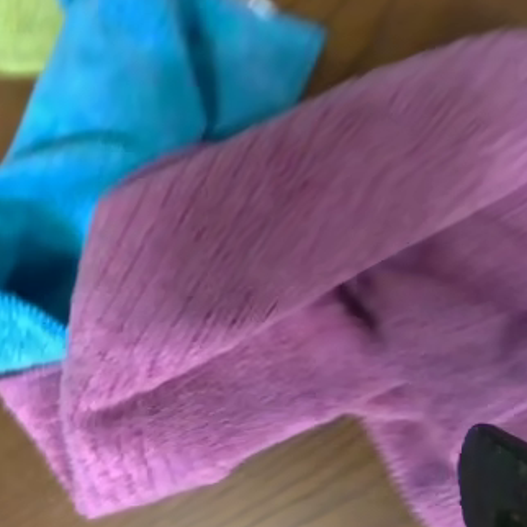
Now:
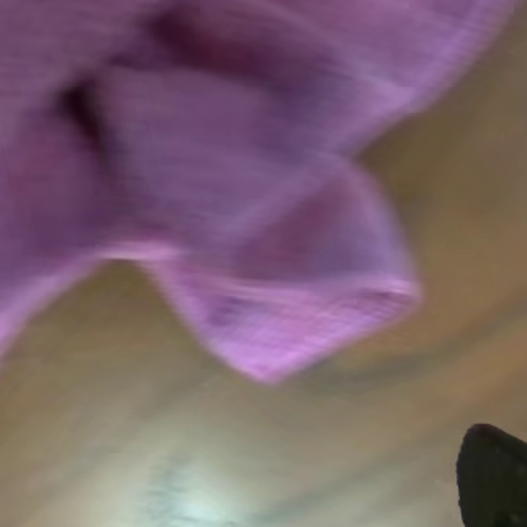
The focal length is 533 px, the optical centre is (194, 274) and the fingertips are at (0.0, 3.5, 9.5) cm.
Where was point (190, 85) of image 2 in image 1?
[441, 297]
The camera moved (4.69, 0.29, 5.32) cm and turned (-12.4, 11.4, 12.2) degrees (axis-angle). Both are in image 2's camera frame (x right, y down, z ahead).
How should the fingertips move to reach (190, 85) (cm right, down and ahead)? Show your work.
In image 1: (441, 297)
Lens distortion: small
Without the rotation = (441, 297) rotated by (12.4, -11.4, -12.2) degrees = (313, 144)
Shift in x = 313 - 190 = 123 px
Pixels from centre = 313 - 194 = 119 px
Depth = (focal length × move right - pixels from centre × move ahead) / shift = (533 × 4.69 - 119 × 5.32) / 123 = (2499.77 - 633.08) / 123 = 1866.69 / 123 = 15.2 cm
Right of the camera = (x - centre x) × depth / focal length = (190 - 194) × 15.2 / 533 = -0.1 cm
Down from the camera = (y - centre y) × depth / focal length = (85 - 274) × 15.2 / 533 = -5.4 cm
Offset = (right, down, depth) - fingertips = (-0.1, -5.4, 15.2) - (0.0, 3.5, 9.5) = (-0.1, -8.9, 5.7) cm
Is that point where the fingertips would close? no
